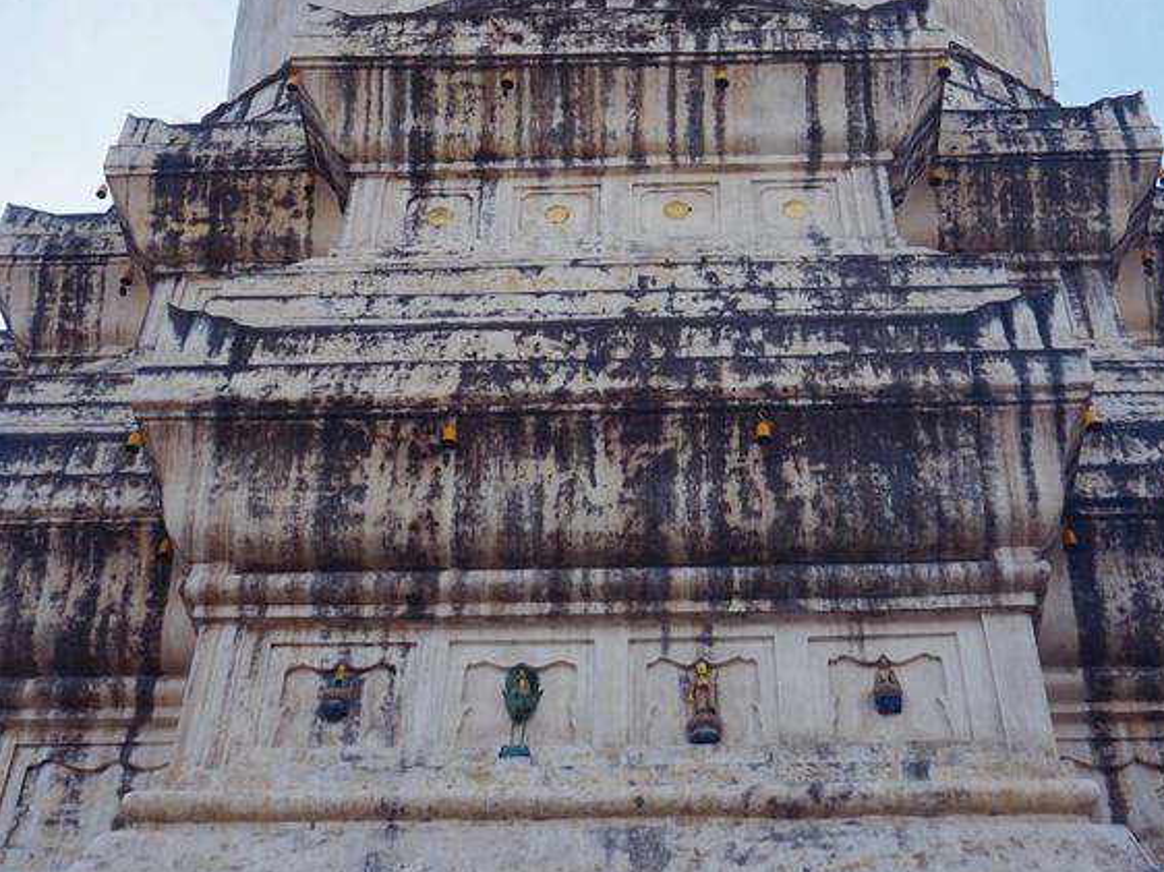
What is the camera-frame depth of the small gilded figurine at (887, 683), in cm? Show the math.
Opposite edges: (884, 656), (883, 717)
Actual size parallel to the image plane ≈ 27.2 cm
Apparent size = sqrt((884 - 883)^2 + (717 - 656)^2) = 61 px
Focal length ≈ 2130 px
Distance = focal length * actual size / apparent size = 2130 * 27.2 / 61 = 949.8 cm
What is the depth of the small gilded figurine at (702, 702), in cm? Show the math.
Opposite edges: (704, 659), (704, 746)
Actual size parallel to the image plane ≈ 38.6 cm
Apparent size = 746 - 659 = 87 px
Distance = focal length * actual size / apparent size = 2130 * 38.6 / 87 = 945.0 cm
